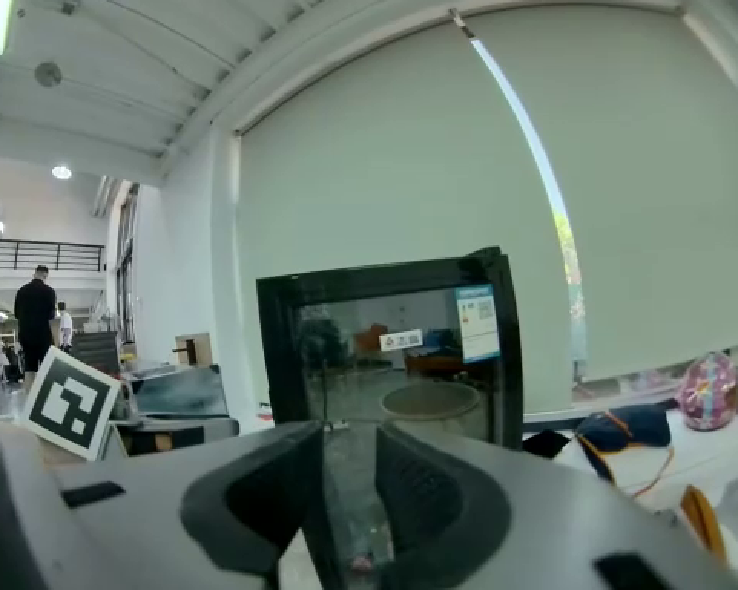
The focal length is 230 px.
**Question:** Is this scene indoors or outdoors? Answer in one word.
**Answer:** Indoors

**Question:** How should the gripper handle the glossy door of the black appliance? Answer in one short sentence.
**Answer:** Pull gently at the door's edge and avoid knocking the glossy panel.

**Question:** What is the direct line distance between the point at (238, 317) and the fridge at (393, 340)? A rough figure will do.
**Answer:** About 5 feet.

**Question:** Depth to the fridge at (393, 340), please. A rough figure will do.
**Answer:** About 1 foot.

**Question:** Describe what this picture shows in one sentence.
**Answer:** A gripper with two dark fingers faces a black-framed appliance with a glassy door and stickers, in a bright room with large pale blinds and people in the background.

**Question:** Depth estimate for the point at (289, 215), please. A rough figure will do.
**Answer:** About 4 feet.

